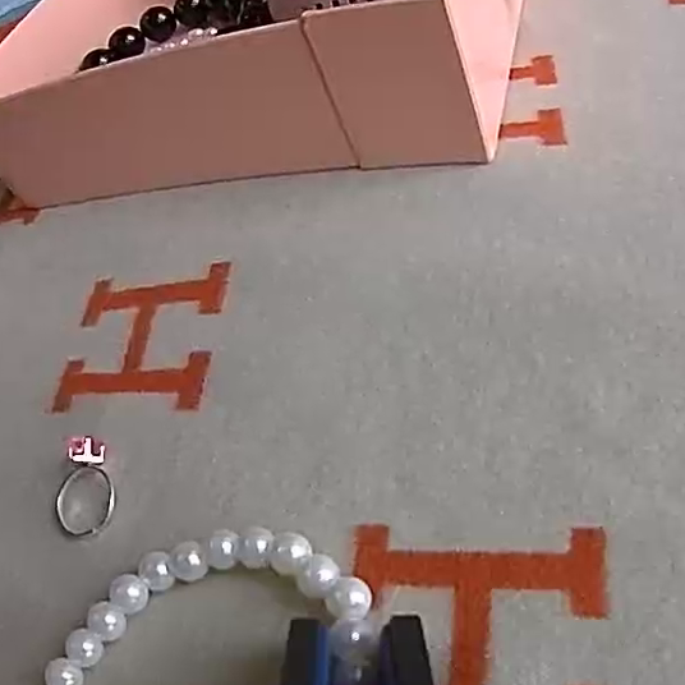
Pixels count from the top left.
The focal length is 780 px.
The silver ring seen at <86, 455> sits 17.1 centimetres from the camera.
